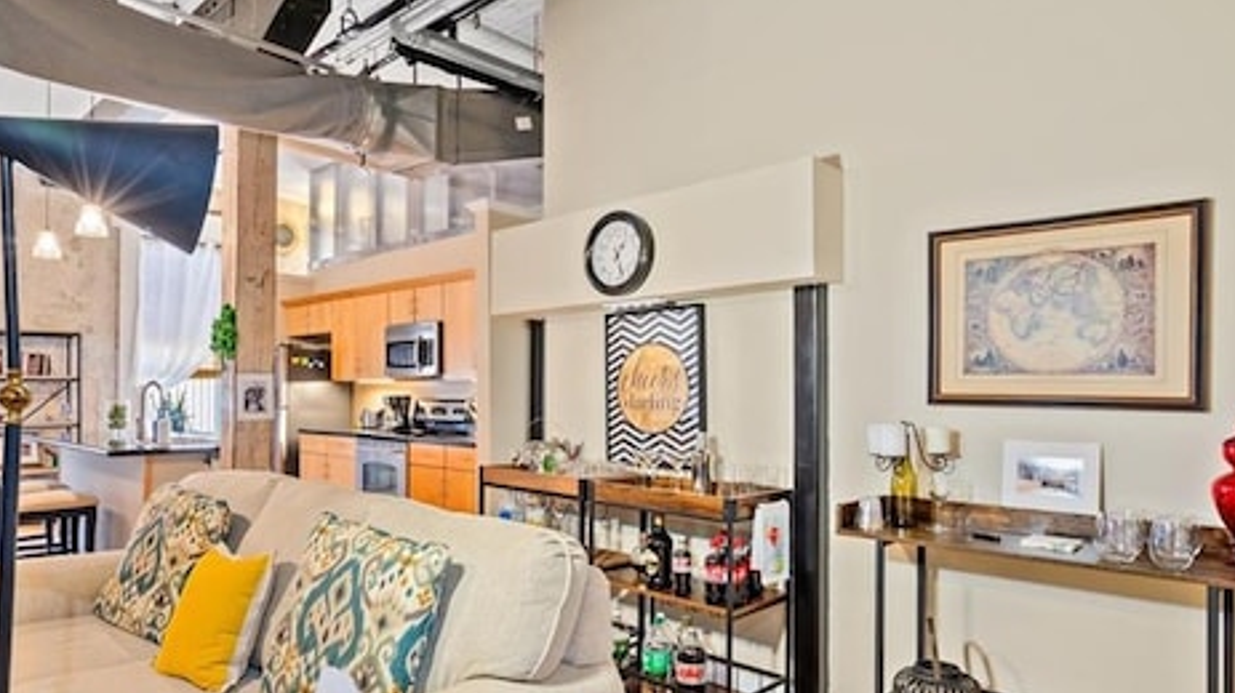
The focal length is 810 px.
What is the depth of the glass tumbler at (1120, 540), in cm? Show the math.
Endpoints: (1120, 511), (1120, 563)
Physical size ≈ 14.5 cm
Apparent size = 563 - 511 = 52 px
Depth = focal length × physical size / apparent size = 810 × 14.5 / 52 = 225.9 cm
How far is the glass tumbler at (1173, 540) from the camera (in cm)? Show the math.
Endpoints: (1173, 516), (1173, 570)
Physical size ≈ 14.6 cm
Apparent size = 570 - 516 = 54 px
Depth = focal length × physical size / apparent size = 810 × 14.6 / 54 = 219.0 cm
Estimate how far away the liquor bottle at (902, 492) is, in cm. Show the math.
Endpoints: (904, 456), (903, 528)
Physical size ≈ 25.4 cm
Apparent size = √((904 - 903)² + (528 - 456)²) = 72 px
Depth = focal length × physical size / apparent size = 810 × 25.4 / 72 = 285.8 cm
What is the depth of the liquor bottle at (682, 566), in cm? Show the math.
Endpoints: (682, 535), (682, 597)
Physical size ≈ 26.9 cm
Apparent size = 597 - 535 = 62 px
Depth = focal length × physical size / apparent size = 810 × 26.9 / 62 = 351.4 cm
